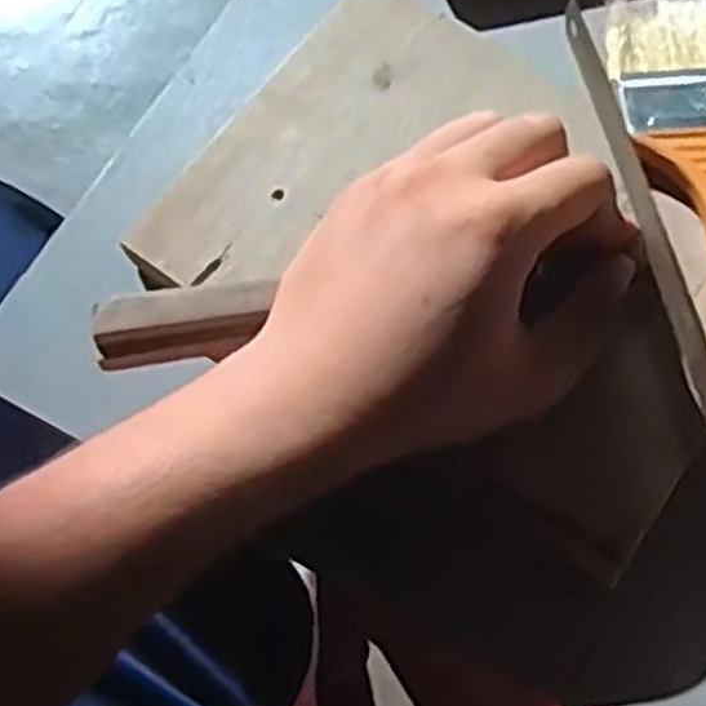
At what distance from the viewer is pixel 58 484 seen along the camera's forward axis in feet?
1.013

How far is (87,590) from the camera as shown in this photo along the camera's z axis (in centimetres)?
30.1

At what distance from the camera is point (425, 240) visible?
0.285 m

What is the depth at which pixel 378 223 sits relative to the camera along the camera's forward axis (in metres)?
0.299

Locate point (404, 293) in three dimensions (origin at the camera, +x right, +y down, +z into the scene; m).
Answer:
(0.016, -0.018, 0.287)

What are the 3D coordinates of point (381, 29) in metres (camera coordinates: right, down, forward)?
(0.013, -0.133, 0.393)

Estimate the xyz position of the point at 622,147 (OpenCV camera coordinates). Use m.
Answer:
(0.104, -0.079, 0.358)

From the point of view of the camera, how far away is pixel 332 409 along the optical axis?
29.2cm

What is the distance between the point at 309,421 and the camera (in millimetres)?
292

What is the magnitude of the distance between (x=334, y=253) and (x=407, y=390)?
5.2cm

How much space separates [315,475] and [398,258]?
7.2 centimetres

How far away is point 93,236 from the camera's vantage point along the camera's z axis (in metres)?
0.396

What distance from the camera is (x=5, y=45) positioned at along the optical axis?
3.528 ft

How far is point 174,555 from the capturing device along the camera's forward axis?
0.305 meters

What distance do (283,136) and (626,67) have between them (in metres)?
0.139
